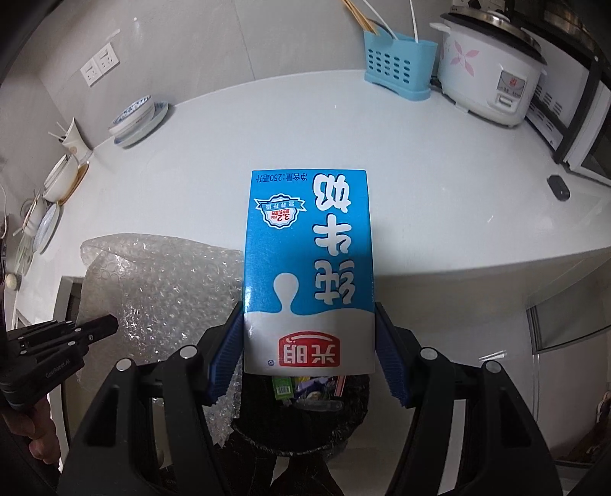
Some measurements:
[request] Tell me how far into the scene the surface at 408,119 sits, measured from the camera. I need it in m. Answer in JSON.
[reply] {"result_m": 0.348}
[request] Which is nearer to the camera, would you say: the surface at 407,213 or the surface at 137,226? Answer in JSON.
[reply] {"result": "surface at 407,213"}
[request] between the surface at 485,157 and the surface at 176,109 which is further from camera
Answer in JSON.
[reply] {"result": "surface at 176,109"}
